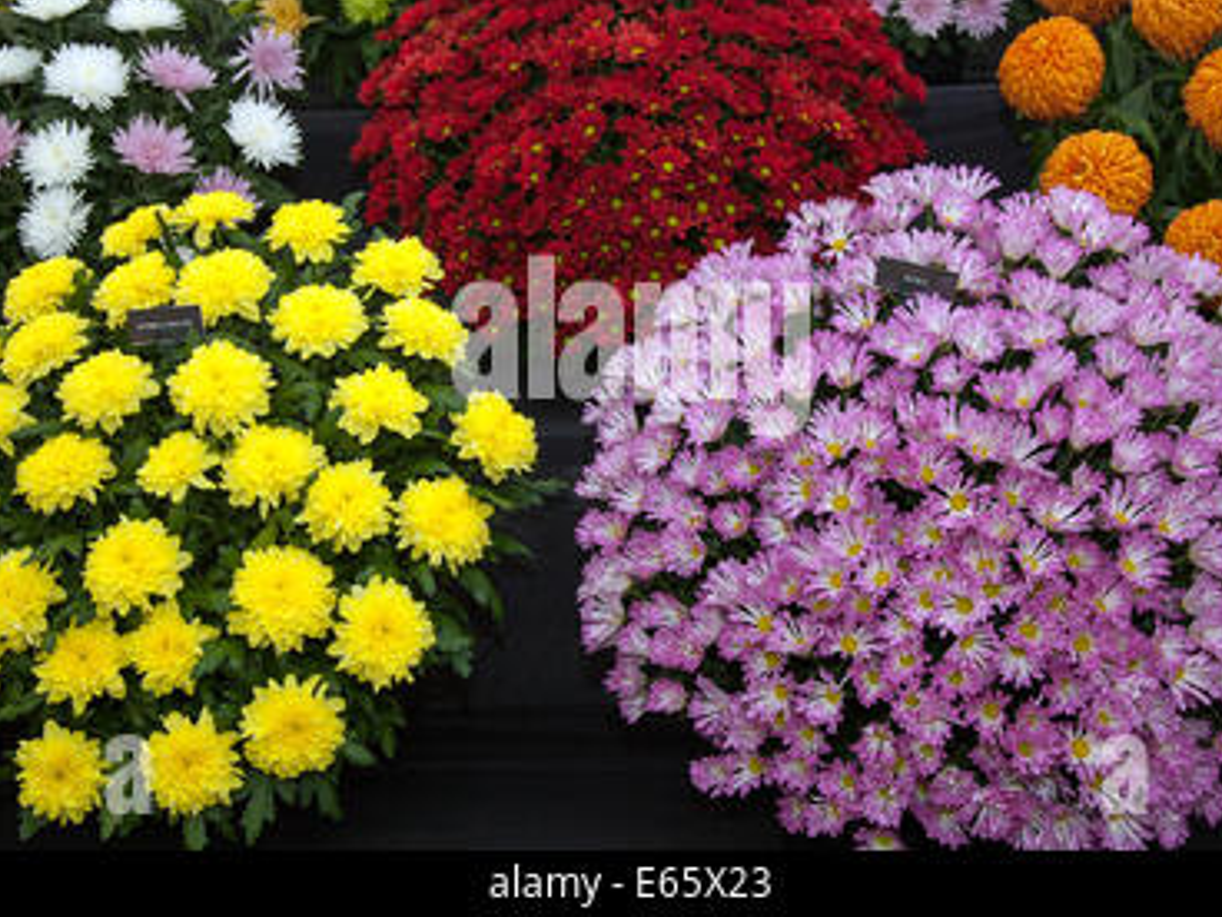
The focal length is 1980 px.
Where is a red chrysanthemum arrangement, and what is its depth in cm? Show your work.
Location: (632, 94)
Edges: (353, 154), (891, 48)
Size in the image = sqrt((891 - 353)^2 + (154 - 48)^2) = 548 px
Real size: about 68.2 cm
Distance from the camera = focal length * real size / size in the image = 1980 * 68.2 / 548 = 246.4 cm
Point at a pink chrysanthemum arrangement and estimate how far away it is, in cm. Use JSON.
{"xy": [958, 526], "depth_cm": 196.4}
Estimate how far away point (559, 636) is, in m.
2.413
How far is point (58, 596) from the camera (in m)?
2.038
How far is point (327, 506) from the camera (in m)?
2.025
